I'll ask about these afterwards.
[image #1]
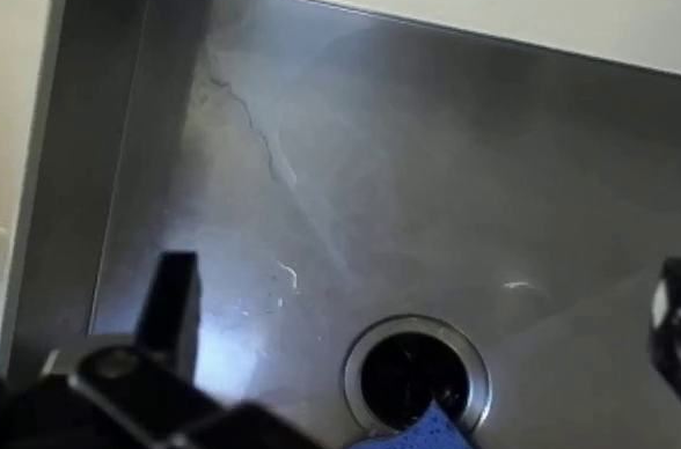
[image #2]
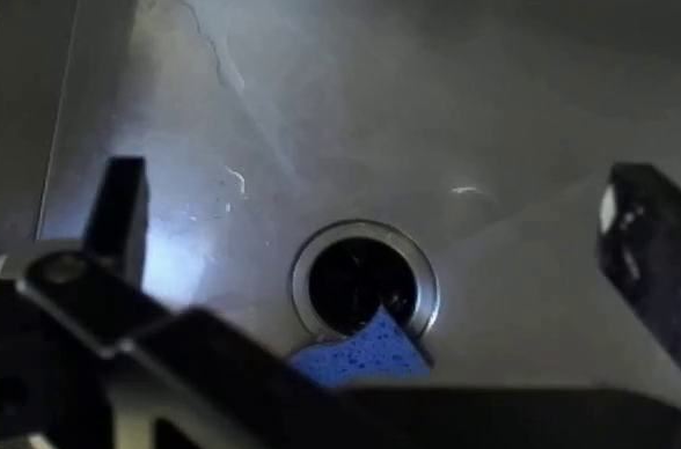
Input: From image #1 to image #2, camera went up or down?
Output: Down
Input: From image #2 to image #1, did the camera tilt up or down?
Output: Up
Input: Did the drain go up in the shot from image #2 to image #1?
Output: No
